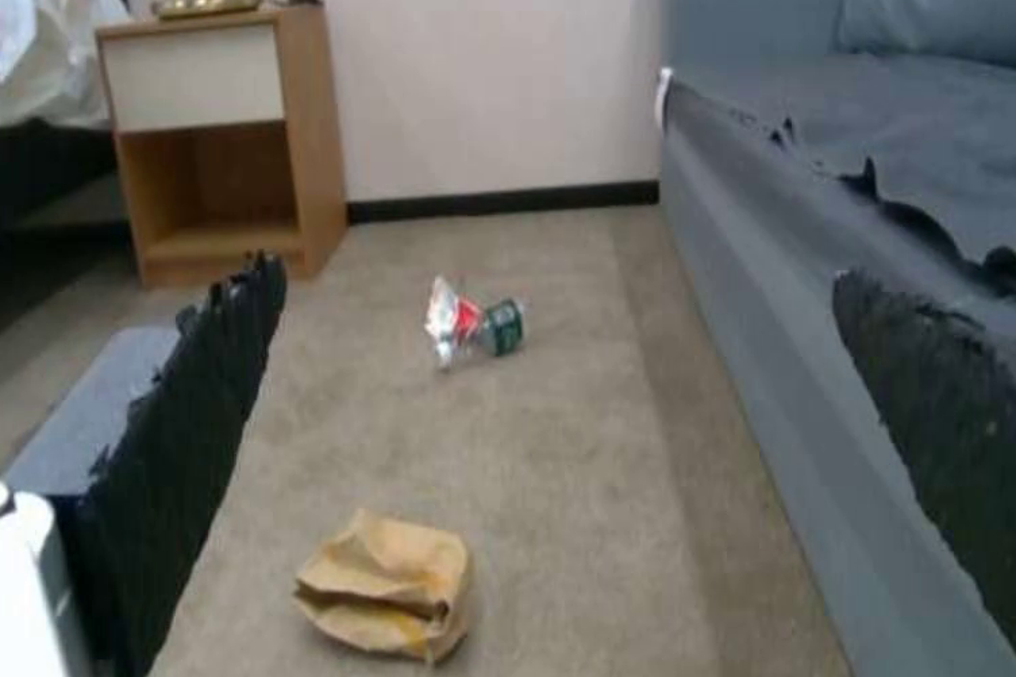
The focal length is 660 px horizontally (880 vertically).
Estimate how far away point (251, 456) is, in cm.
95.3
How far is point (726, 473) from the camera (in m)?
0.855
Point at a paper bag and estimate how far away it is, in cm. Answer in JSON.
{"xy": [385, 587], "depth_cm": 65.9}
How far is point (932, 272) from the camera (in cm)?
45.4
